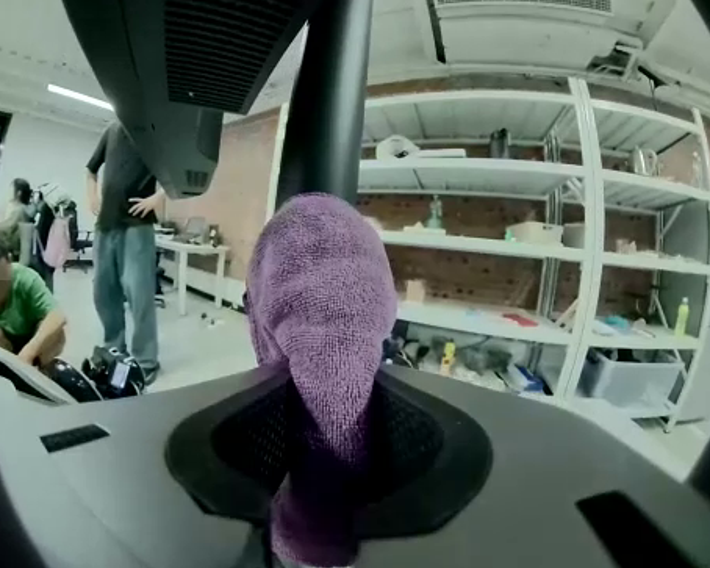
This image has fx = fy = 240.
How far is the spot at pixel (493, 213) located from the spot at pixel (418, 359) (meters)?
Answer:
1.21
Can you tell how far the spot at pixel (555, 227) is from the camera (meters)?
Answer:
1.18
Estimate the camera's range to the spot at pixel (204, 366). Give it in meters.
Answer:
1.45
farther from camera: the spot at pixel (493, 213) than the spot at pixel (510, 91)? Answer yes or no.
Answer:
yes
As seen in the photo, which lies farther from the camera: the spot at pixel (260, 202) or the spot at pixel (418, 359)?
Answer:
spot at pixel (260, 202)
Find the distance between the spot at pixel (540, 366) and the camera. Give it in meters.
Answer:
1.54
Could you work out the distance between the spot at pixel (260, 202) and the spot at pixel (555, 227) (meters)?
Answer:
2.73
